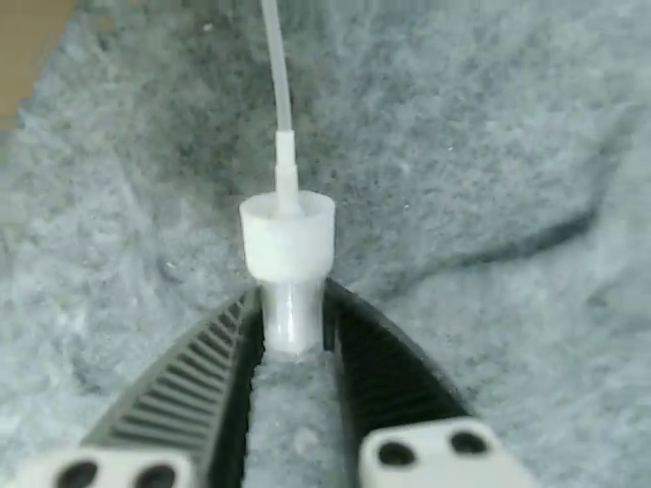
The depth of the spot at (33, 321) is 15 cm.
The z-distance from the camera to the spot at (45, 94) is 12 cm.
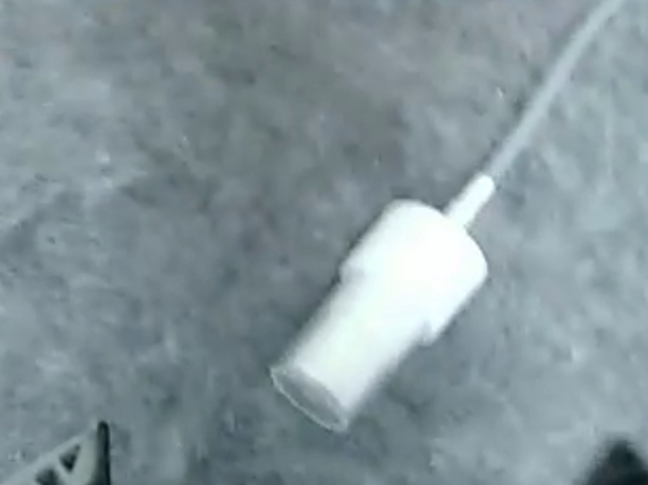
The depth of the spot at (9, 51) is 17 cm.
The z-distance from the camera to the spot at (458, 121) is 19 cm.
